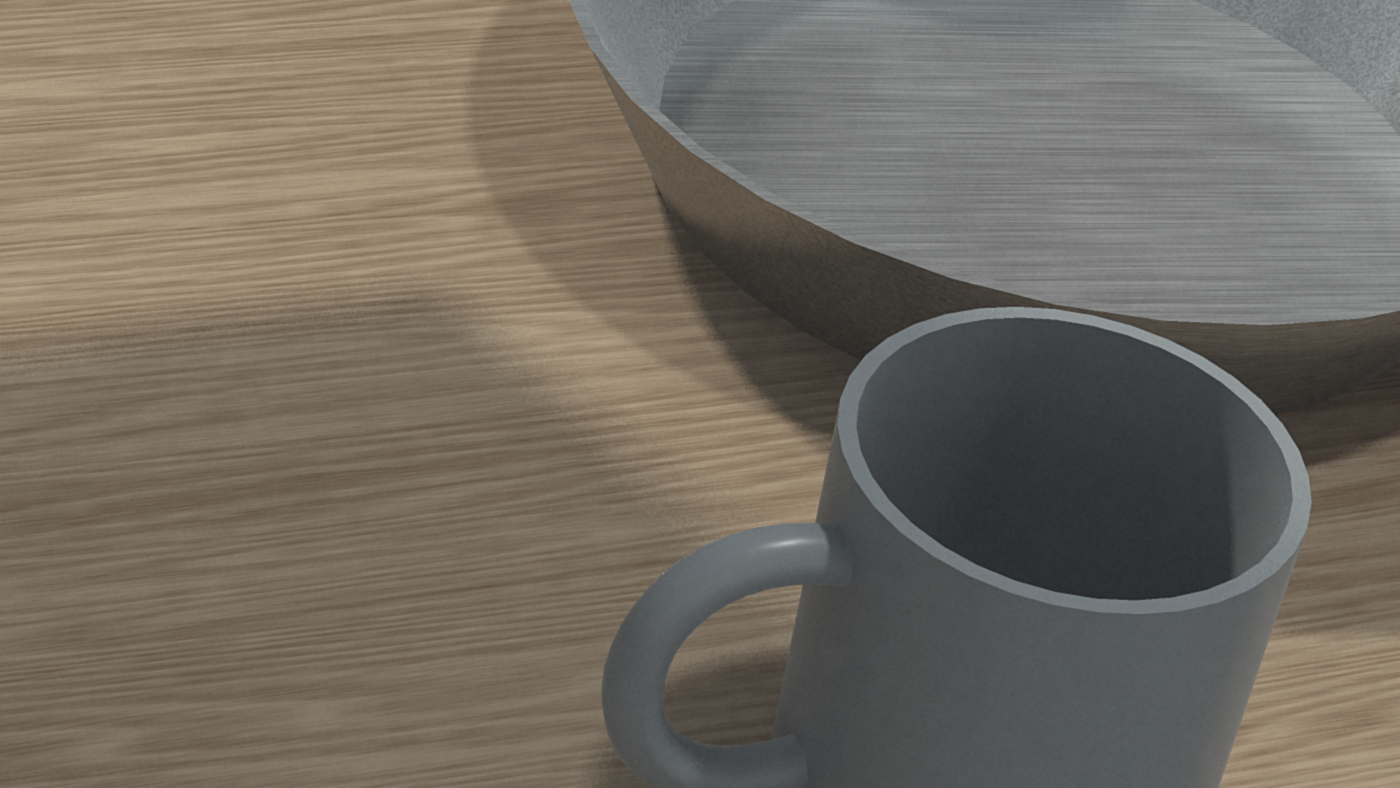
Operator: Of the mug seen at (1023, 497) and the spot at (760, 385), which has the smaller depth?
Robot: The mug seen at (1023, 497).
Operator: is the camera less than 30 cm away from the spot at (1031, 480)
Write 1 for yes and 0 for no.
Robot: 0
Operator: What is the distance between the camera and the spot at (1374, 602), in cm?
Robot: 57.4 cm.
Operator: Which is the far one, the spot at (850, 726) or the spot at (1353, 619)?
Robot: The spot at (1353, 619).
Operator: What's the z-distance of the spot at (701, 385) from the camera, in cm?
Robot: 60.1 cm.
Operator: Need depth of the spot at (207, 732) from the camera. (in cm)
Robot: 50.5 cm.
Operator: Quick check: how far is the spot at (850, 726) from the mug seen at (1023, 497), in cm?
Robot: 6.7 cm.
